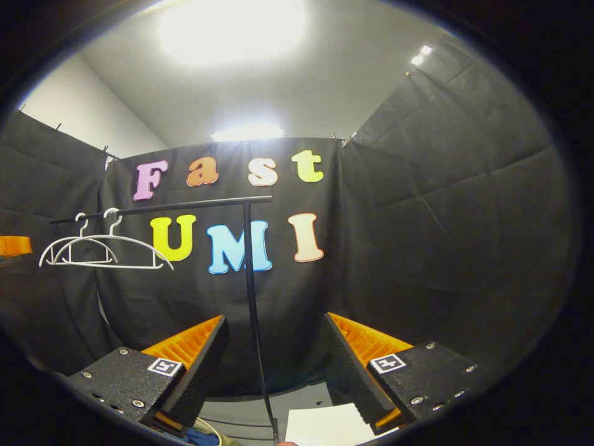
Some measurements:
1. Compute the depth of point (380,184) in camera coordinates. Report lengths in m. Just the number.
0.872
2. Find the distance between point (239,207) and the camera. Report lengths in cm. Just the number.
110.2
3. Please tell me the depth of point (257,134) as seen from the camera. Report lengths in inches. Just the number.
112.7
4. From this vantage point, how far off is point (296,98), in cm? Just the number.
222.3
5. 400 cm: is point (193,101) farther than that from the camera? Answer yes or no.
no
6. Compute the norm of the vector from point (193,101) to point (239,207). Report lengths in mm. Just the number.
2168
